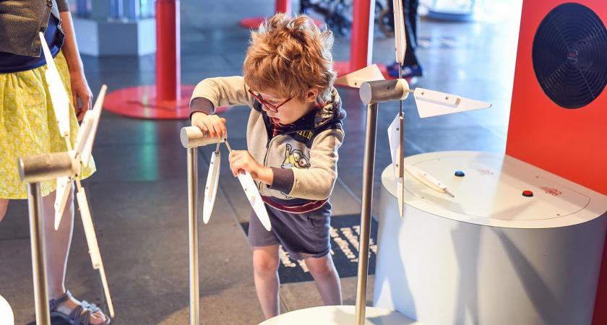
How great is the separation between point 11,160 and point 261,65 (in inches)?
38.1

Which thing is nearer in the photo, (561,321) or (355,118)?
(561,321)

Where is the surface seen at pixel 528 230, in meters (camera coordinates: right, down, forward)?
(0.65, 0.20, 2.12)

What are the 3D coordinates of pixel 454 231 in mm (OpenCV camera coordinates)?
(442, 203, 2170)

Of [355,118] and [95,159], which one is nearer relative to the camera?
[95,159]

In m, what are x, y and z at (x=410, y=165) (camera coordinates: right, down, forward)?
(0.37, 0.01, 2.59)

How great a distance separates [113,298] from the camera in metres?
3.03

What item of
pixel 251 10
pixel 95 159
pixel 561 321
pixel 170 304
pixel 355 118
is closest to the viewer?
pixel 561 321

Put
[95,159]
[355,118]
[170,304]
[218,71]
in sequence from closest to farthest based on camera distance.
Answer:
[170,304] < [95,159] < [355,118] < [218,71]

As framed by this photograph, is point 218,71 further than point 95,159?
Yes

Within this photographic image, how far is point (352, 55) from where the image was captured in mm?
6641

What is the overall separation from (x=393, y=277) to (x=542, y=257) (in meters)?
0.47

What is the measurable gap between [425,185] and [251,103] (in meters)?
0.63

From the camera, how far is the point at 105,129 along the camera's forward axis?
17.3ft

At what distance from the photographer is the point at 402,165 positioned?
1743 mm

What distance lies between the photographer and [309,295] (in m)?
3.12

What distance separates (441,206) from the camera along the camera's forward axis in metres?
2.26

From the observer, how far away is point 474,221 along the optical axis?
2.15 metres

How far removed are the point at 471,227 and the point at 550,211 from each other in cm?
29

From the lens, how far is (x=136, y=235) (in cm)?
361

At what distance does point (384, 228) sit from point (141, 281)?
127cm

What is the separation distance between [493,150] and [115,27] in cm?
420

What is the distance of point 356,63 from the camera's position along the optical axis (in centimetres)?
660
